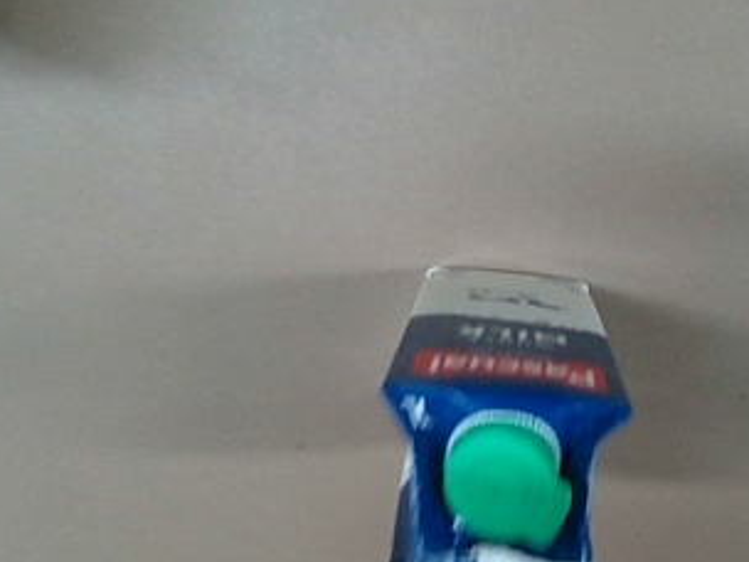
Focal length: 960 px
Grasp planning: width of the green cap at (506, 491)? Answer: 0.033 m.
